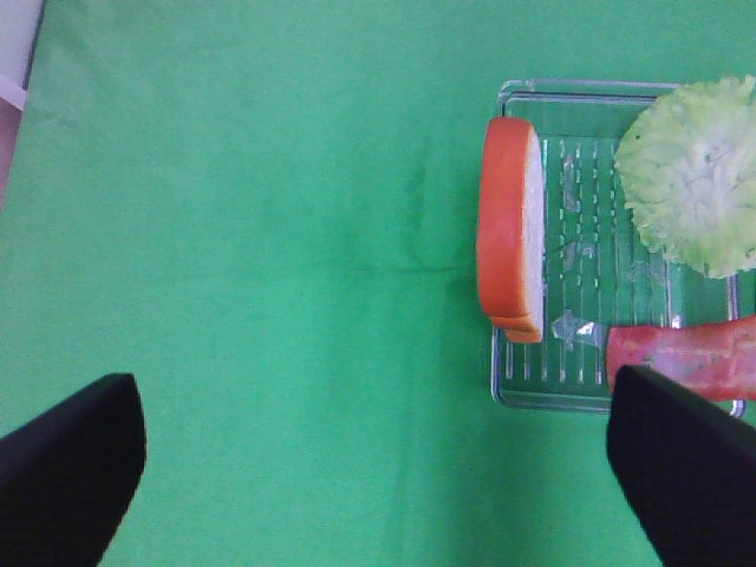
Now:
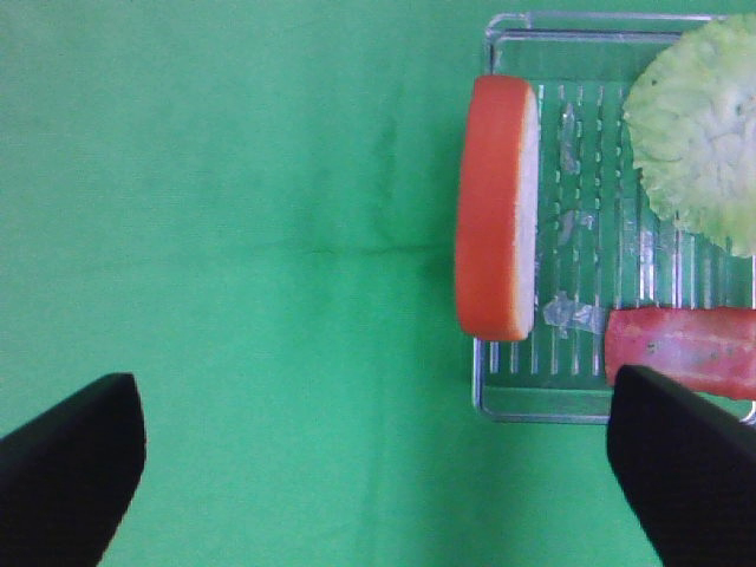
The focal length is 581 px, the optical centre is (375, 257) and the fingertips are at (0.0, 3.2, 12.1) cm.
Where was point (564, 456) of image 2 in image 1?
[572, 454]
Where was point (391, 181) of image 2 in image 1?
[420, 213]
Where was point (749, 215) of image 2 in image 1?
[721, 243]
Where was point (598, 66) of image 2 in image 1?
[591, 125]
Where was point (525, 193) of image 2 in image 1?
[530, 204]
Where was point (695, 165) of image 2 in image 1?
[676, 205]
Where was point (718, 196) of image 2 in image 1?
[696, 230]
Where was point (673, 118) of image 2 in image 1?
[656, 167]
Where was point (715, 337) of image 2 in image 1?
[701, 350]
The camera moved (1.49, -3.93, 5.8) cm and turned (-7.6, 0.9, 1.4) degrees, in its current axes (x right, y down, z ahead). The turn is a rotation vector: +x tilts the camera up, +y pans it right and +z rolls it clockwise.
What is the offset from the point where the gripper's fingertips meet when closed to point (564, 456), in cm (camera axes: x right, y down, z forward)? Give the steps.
Same point in image 1: (572, 454)
Lens distortion: small
Corrected for the turn = (572, 454) rotated by (7.6, -0.9, -1.4) degrees = (559, 366)
Shift in y = 366 − 456 = -90 px
Pixels from centre = 366 − 257 = 109 px
Depth = (focal length × move down − pixels from centre × move ahead) ÷ shift = (581 × (-3.93) − 109 × 5.8) ÷ (-90) = (-2283.33 − 632.2) ÷ (-90) = -2915.53 ÷ (-90) = 32.4 cm
Right of the camera ≈ 10.3 cm
Down from the camera ≈ 11.0 cm
Offset = (right, down, depth) − fingertips = (10.3, 11.0, 32.4) − (0.0, 3.2, 12.1) = (10.3, 7.8, 20.3) cm
Is that point where the fingertips would close? no
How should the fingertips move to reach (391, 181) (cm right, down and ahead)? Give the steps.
Same point in image 1: (420, 213)
Lens distortion: small
Corrected for the turn = (420, 213) rotated by (7.6, -0.9, -1.4) degrees = (410, 133)
Shift in y = 133 − 181 = -48 px
Pixels from centre = 133 − 257 = -124 px
Depth = (focal length × move down − pixels from centre × move ahead) ÷ shift = (581 × (-3.93) − (-124) × 5.8) ÷ (-48) = (-2283.33 − (-719.2)) ÷ (-48) = -1564.13 ÷ (-48) = 32.6 cm
Right of the camera = (x − centre x) × depth ÷ focal length = (391 − 375) × 32.6 ÷ 581 = 0.9 cm
Down from the camera = (y − centre y) × depth ÷ focal length = (181 − 257) × 32.6 ÷ 581 = -4.3 cm
Offset = (right, down, depth) − fingertips = (0.9, -4.3, 32.6) − (0.0, 3.2, 12.1) = (0.9, -7.5, 20.5) cm
Is that point where the fingertips would close? no
